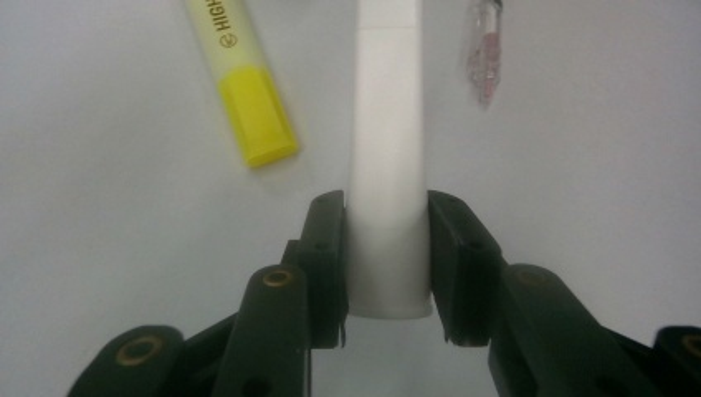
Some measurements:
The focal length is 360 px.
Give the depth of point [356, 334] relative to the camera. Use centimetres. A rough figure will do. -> 15 cm.
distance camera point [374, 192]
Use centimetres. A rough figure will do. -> 8 cm.
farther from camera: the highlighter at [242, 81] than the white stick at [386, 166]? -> Yes.
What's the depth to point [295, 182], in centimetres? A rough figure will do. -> 16 cm.
